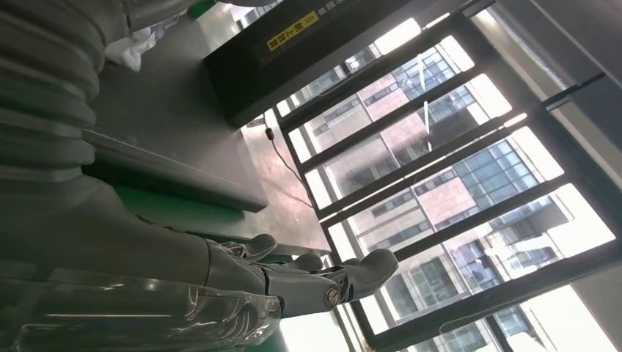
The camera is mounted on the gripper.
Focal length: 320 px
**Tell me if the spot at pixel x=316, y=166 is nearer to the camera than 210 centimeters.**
No

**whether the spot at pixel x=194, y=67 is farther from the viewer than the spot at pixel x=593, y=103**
No

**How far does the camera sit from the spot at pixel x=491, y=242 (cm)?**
Roughly 241 centimeters

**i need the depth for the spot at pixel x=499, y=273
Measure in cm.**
Roughly 234 centimeters

